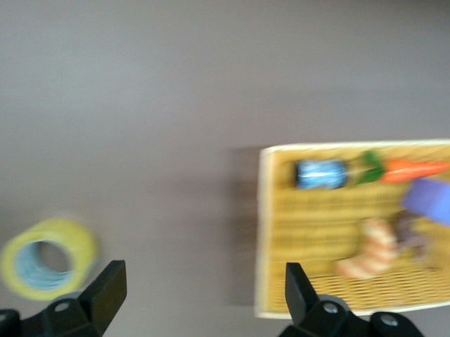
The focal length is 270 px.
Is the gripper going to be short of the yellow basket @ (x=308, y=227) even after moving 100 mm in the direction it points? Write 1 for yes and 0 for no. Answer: 1
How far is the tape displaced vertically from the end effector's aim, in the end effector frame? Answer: Down 132 mm
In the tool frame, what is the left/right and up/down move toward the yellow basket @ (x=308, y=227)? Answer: Right 158 mm; down 80 mm
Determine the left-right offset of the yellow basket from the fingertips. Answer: Right 158 mm
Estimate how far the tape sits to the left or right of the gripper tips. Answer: Left 291 mm
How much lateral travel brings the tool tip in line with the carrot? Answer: Right 302 mm
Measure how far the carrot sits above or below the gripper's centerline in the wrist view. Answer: Up 26 mm
